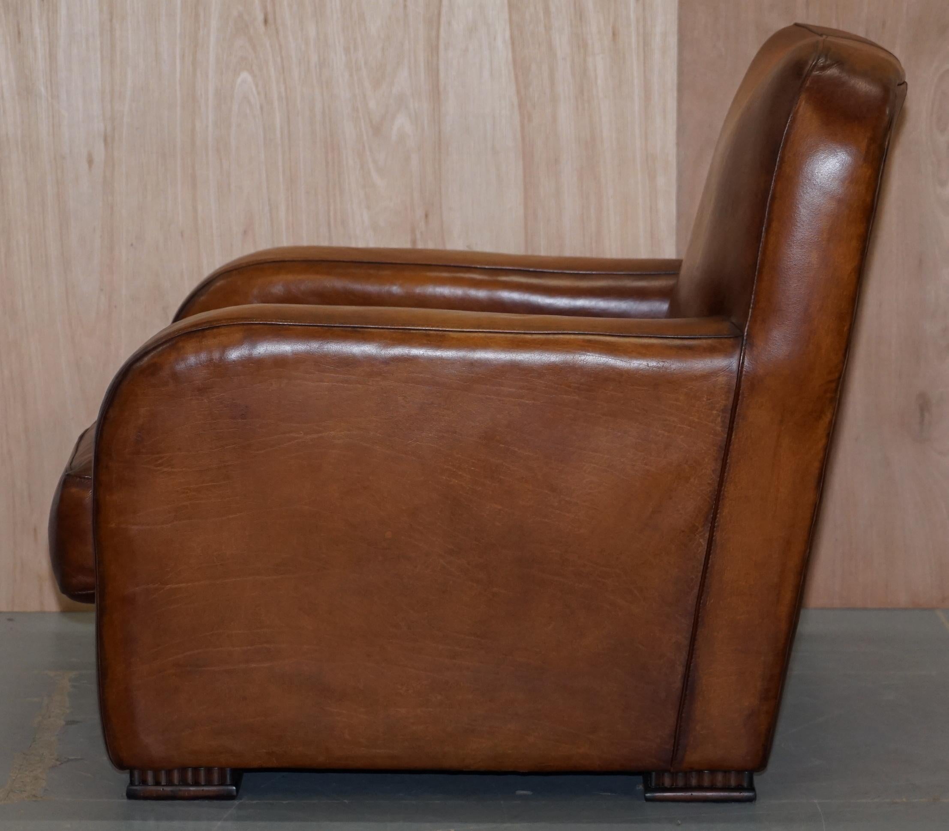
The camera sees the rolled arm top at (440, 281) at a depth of 220.6 centimetres.
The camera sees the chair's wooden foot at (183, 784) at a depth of 189.2 centimetres.
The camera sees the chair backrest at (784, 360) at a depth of 173.3 centimetres.
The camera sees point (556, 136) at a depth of 248.0 centimetres.
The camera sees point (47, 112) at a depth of 243.5 centimetres.
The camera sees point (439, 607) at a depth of 179.8 centimetres.
